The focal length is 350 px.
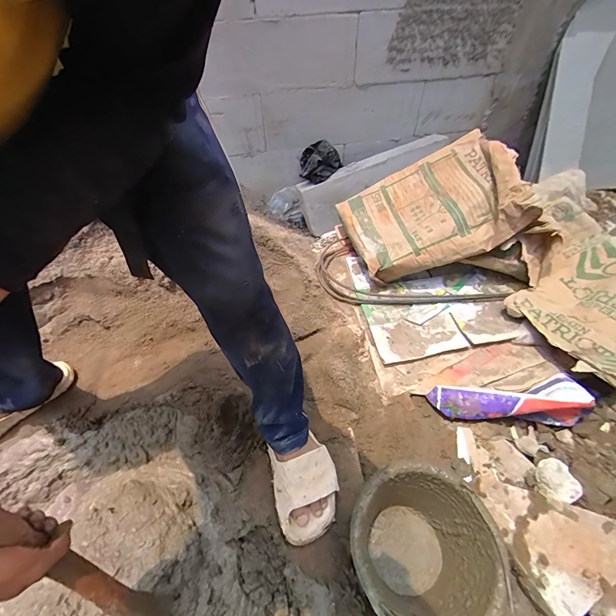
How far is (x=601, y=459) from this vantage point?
817 millimetres

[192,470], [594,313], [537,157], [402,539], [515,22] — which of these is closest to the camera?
[402,539]

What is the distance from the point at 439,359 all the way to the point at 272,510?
0.602 m

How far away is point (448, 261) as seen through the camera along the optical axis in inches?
42.71

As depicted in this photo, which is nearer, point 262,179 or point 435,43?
point 435,43

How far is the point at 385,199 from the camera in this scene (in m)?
1.216

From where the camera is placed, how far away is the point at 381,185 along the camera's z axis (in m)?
1.240

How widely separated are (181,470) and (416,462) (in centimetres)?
53.4

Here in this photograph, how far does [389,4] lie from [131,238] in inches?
44.25

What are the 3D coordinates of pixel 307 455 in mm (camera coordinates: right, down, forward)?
(0, 308, 731)

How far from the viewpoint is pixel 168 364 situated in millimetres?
1000

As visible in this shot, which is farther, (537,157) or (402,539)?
(537,157)

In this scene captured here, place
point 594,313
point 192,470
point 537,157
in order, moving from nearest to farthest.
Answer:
1. point 192,470
2. point 594,313
3. point 537,157

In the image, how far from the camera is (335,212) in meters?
1.311

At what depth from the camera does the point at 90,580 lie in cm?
48.3

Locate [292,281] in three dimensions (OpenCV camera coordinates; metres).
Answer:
(-0.050, -0.087, 1.134)

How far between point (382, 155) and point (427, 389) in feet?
2.867

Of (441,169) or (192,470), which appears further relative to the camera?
(441,169)

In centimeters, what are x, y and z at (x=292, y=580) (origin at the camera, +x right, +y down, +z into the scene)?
(-2.9, 49.9, 64.1)

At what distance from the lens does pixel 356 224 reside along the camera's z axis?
3.871 feet

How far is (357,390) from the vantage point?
92.1 cm

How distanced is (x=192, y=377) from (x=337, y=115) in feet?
3.350

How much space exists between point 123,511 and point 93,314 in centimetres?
55.5
